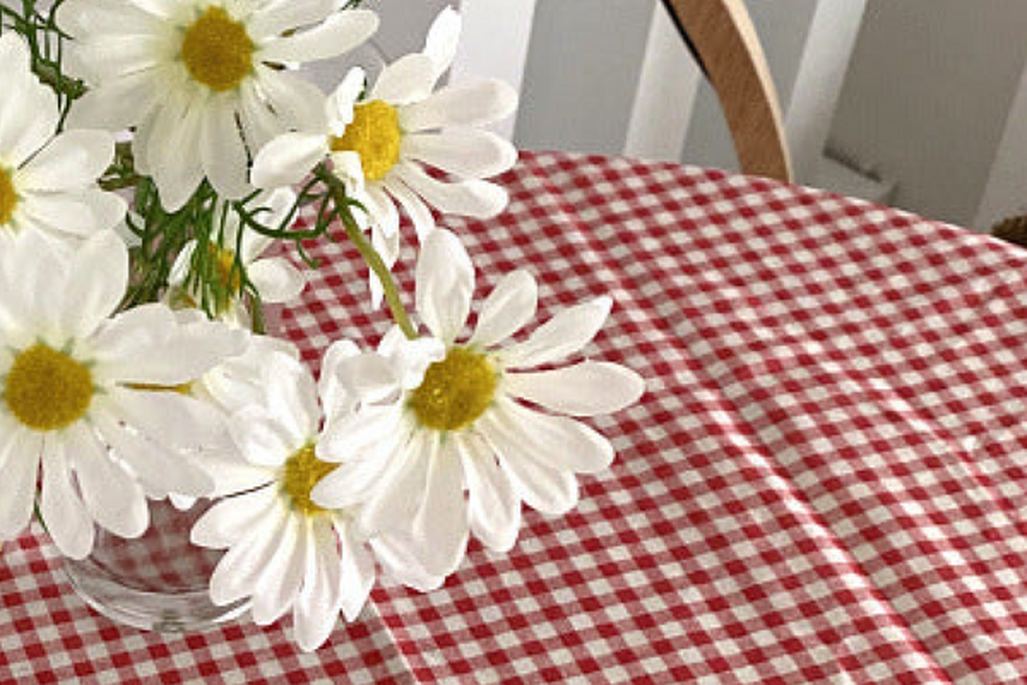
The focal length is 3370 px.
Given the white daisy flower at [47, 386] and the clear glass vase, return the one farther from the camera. clear glass vase
